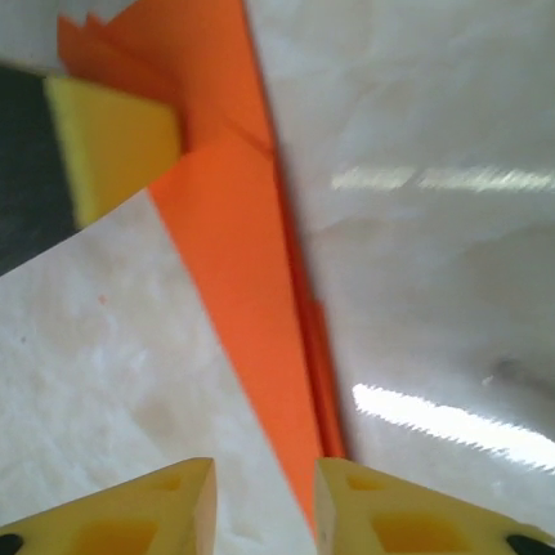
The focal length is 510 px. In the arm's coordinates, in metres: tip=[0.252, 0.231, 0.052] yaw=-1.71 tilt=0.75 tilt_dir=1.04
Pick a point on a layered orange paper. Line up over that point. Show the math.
Layered orange paper: pixel (178, 49)
Spot straight below the gripper: (379, 406)
Error right in the image ≈ -0.065 m
Error up in the image ≈ 0.093 m
Image right, in the arm's axes = (cos(yaw), sin(yaw)) = (cos(-1.71), sin(-1.71)) = (-0.139, -0.990)
Image up, in the arm's axes = (-sin(yaw), cos(yaw)) = (0.990, -0.139)
Move = error right · image right + error up · image up = -0.065 · (-0.139, -0.990) + 0.093 · (0.990, -0.139) = (0.101, 0.051) m
New position = tip + move = (0.252, 0.231) + (0.101, 0.051) = (0.353, 0.282) m
Distance to move = √(0.101² + 0.051²) = 0.113 m
Already lined up (within 0.02 m)? 0.113 ≥ 0.02, so no
